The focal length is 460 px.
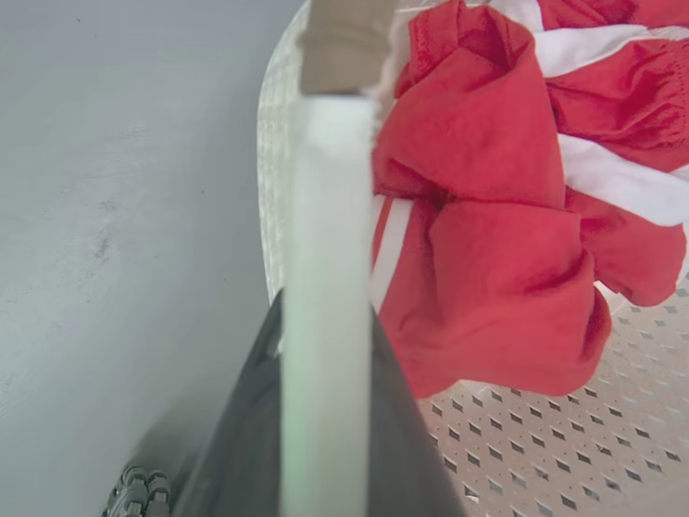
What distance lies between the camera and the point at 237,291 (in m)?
0.472

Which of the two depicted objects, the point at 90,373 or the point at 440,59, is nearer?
the point at 440,59

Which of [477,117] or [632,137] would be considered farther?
[632,137]

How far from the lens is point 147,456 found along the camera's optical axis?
49.1 cm

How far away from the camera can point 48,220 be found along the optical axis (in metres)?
0.411

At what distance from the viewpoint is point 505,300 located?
6.61 inches

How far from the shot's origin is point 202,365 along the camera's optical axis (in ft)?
1.602

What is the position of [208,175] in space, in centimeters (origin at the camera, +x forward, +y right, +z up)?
(41.8, -12.5, 7.7)

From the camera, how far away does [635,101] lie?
200 mm

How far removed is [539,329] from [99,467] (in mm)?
496

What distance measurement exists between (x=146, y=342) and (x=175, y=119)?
22.5 cm

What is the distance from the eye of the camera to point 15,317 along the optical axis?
41.8 centimetres

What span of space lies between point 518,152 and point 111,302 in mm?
407

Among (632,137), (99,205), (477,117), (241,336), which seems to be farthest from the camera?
(241,336)

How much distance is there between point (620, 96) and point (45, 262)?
18.21 inches

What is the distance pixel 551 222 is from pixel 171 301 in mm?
386

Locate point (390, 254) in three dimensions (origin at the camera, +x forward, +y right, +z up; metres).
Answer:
(0.187, 0.019, 0.002)

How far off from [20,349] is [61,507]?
189 mm

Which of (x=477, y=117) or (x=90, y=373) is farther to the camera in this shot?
(x=90, y=373)

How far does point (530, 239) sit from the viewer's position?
6.73 inches

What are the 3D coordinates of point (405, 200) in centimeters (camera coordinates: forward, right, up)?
(19.2, 2.5, 2.4)

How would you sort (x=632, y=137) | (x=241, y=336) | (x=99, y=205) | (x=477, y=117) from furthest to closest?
(x=241, y=336)
(x=99, y=205)
(x=632, y=137)
(x=477, y=117)

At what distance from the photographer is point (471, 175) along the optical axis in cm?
17.5
